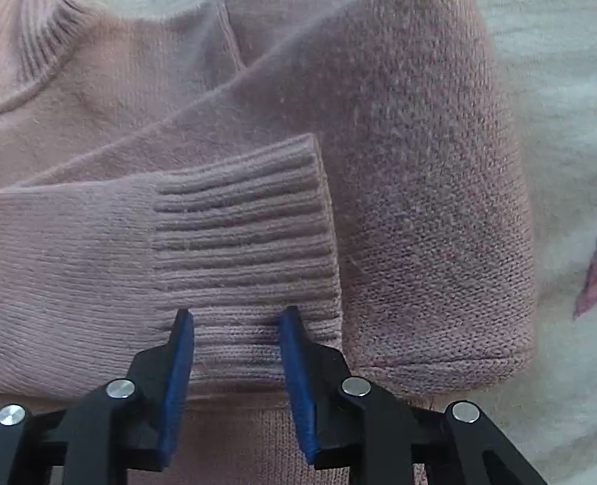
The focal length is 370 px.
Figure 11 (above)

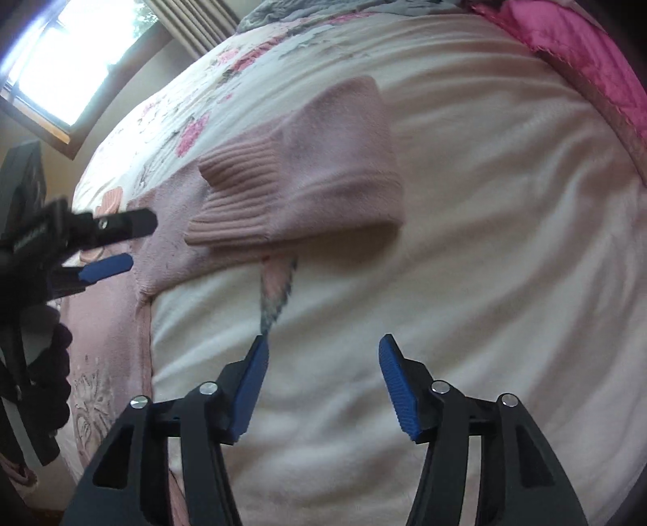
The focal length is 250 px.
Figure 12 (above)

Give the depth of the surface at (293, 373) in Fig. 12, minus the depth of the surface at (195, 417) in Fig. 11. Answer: 0.023 m
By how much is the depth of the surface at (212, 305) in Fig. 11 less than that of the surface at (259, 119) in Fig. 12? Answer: 0.075 m
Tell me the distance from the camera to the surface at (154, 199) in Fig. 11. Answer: approx. 0.148 m
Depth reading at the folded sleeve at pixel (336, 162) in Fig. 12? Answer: approx. 0.145 m
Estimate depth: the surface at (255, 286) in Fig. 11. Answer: approx. 0.131 m
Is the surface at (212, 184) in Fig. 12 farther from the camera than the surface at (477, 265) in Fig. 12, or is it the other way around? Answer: the surface at (212, 184) in Fig. 12
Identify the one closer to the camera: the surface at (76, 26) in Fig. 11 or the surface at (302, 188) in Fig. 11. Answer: the surface at (302, 188) in Fig. 11
